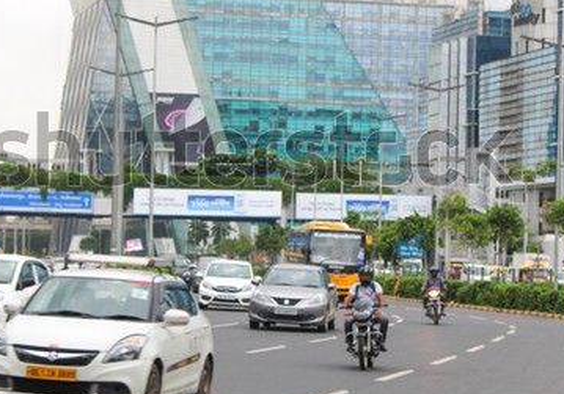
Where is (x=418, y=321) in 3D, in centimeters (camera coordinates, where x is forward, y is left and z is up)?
(4304, -409, -372)

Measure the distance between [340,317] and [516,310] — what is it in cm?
1457

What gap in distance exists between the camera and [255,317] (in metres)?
32.8

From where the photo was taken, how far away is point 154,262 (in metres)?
17.0

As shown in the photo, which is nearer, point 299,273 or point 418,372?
point 418,372

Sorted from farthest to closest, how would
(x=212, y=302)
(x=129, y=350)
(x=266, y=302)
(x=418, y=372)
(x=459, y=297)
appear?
(x=459, y=297)
(x=212, y=302)
(x=266, y=302)
(x=418, y=372)
(x=129, y=350)

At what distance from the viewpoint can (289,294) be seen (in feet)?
107

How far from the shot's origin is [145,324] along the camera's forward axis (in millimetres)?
13239

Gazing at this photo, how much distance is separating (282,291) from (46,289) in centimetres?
1912

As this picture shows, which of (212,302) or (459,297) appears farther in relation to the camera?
(459,297)

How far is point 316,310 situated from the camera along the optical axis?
107 ft

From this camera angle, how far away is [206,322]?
15.3 meters

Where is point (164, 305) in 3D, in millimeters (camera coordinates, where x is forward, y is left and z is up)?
(13982, 1152, -1060)

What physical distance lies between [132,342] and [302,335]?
19.4 m

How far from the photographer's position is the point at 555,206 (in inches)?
2443

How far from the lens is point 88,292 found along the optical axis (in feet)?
45.7

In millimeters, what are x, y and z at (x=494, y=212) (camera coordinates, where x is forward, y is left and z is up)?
(75433, -11144, -823)

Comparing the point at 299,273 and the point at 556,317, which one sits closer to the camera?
the point at 299,273

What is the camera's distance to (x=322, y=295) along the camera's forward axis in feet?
108

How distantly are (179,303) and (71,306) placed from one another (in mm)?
1403

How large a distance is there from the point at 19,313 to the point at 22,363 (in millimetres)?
1398

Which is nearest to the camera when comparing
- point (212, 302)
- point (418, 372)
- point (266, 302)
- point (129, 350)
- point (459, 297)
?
point (129, 350)

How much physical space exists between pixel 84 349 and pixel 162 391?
1.12 m
